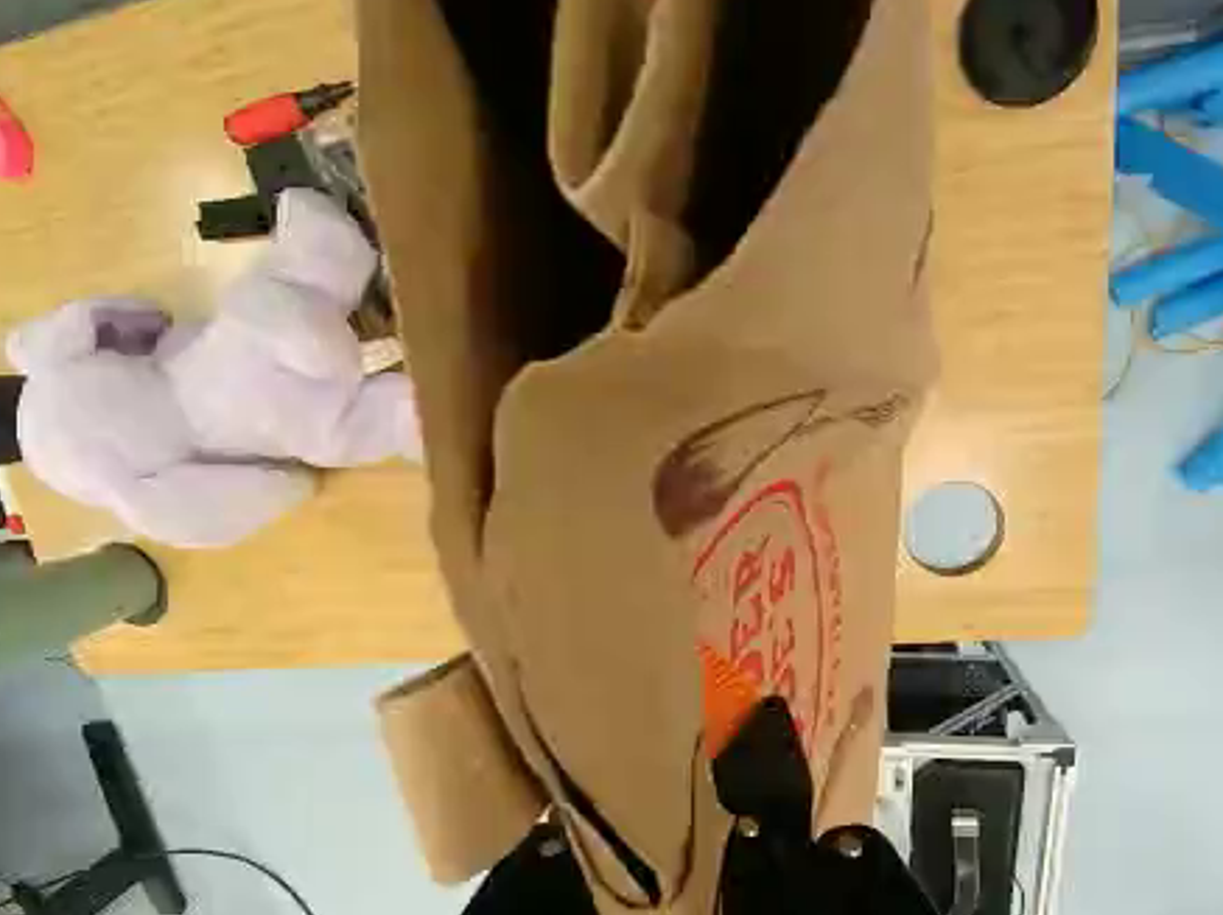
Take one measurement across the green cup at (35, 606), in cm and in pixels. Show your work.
True size ≈ 7.1 cm
Edges: (25, 573), (51, 653)
Apparent size = √((51 - 25)² + (653 - 573)²) = 84 px
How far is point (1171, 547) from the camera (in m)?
1.187
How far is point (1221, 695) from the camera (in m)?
1.243
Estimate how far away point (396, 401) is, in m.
0.531
